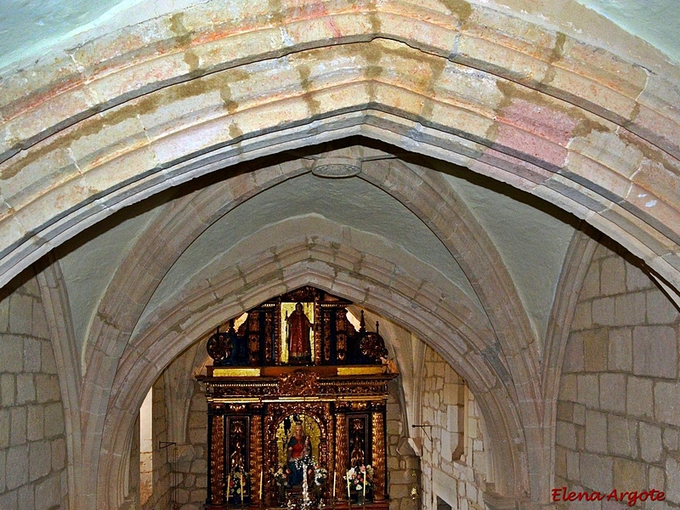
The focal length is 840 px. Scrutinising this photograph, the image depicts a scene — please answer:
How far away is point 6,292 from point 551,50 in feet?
8.85

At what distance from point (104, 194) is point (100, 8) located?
0.56m

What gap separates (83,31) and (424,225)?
10.7 ft

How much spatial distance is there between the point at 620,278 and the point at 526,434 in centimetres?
148

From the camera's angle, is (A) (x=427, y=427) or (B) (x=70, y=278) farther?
(A) (x=427, y=427)

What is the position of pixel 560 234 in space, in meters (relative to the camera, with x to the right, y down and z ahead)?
(1.22, -0.11, 4.65)

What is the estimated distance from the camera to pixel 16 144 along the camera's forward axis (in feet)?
7.88

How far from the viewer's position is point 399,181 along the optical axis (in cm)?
485

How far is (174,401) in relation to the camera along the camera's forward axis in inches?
390

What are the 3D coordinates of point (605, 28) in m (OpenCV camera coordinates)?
(0.80, -0.68, 2.55)

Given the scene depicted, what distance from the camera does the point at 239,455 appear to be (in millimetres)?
9570

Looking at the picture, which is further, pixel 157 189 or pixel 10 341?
pixel 10 341

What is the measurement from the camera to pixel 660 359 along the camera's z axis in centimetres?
376

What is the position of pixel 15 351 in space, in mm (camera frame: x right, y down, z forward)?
(-1570, 467, 4086)

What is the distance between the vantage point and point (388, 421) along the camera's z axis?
416 inches

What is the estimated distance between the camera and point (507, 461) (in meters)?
5.47

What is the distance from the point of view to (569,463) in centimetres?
493

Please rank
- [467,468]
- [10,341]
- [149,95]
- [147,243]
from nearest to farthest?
1. [149,95]
2. [10,341]
3. [147,243]
4. [467,468]

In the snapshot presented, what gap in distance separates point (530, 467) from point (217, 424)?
5.10 m

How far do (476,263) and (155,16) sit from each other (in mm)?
3204

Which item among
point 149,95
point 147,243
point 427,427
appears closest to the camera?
point 149,95

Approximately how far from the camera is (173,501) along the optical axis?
32.6ft

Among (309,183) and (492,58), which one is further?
(309,183)
